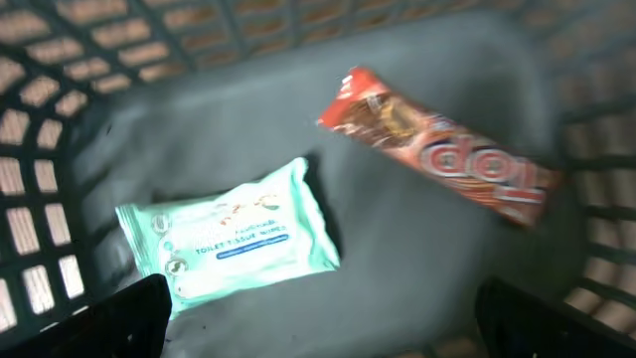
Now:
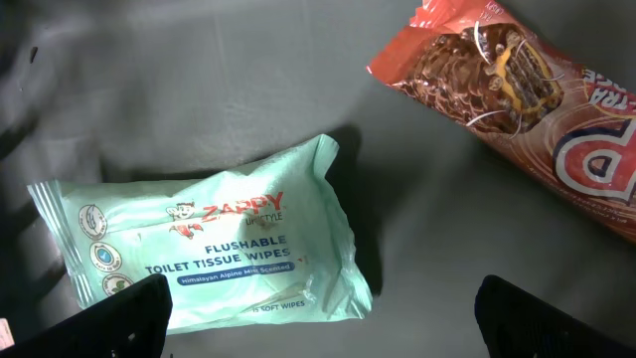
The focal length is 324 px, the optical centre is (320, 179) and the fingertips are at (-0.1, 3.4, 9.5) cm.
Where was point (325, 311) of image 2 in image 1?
[310, 265]
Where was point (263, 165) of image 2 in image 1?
[265, 177]
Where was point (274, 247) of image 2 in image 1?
[276, 224]
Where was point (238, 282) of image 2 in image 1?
[254, 252]
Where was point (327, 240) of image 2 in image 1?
[307, 218]
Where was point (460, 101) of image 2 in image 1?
[371, 133]
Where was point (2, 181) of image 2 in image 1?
[82, 213]
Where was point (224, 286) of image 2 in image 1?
[245, 256]
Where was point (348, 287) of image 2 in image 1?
[322, 250]
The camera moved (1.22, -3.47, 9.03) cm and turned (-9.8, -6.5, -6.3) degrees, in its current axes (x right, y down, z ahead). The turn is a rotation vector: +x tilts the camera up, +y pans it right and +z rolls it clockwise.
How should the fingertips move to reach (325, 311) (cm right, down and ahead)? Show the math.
Same point in image 1: (310, 265)
Lens distortion: small
Without the rotation = (310, 265) rotated by (9.8, 6.5, 6.3) degrees = (340, 208)
Parallax in y = 208 - 311 = -103 px
Pixels from centre = 208 - 179 = 29 px
Depth = (focal length × move down - pixels from centre × move ahead) / parallax = (324 × (-3.47) - 29 × 9.03) / (-103) = (-1124.28 - 261.87) / (-103) = -1386.15 / (-103) = 13.5 cm
Right of the camera = (x - centre x) × depth / focal length = (325 - 320) × 13.5 / 324 = 0.2 cm
Down from the camera = (y - centre y) × depth / focal length = (311 - 179) × 13.5 / 324 = 5.5 cm
From the fingertips = (right, down, depth) - fingertips = (0.2, 5.5, 13.5) - (-0.1, 3.4, 9.5) = (0.3, 2.1, 4.0) cm
Between the fingers? no
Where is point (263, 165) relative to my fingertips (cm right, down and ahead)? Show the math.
Same point in image 1: (265, 177)
Lens distortion: small
Without the rotation = (265, 177) rotated by (9.8, 6.5, 6.3) degrees = (305, 117)
Parallax in y = 117 - 165 = -48 px
Pixels from centre = 117 - 179 = -62 px
Depth = (focal length × move down - pixels from centre × move ahead) / parallax = (324 × (-3.47) - (-62) × 9.03) / (-48) = (-1124.28 - (-559.86)) / (-48) = -564.42 / (-48) = 11.8 cm
Right of the camera = (x - centre x) × depth / focal length = (263 - 320) × 11.8 / 324 = -2.1 cm
Down from the camera = (y - centre y) × depth / focal length = (165 - 179) × 11.8 / 324 = -0.5 cm
From the fingertips = (right, down, depth) - fingertips = (-2.1, -0.5, 11.8) - (-0.1, 3.4, 9.5) = (-2.0, -3.9, 2.3) cm
Between the fingers? no
